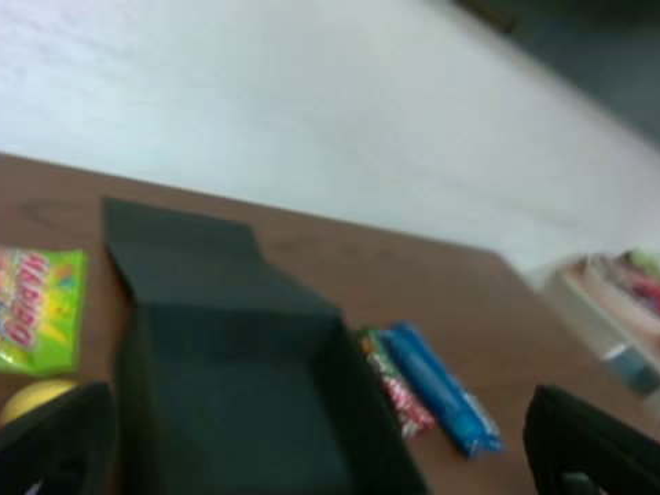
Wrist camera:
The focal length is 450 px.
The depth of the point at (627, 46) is 44.3 inches.
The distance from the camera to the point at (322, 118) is 26.4 inches.
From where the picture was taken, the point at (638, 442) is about 2.7 inches away.
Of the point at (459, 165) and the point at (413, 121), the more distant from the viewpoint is the point at (459, 165).
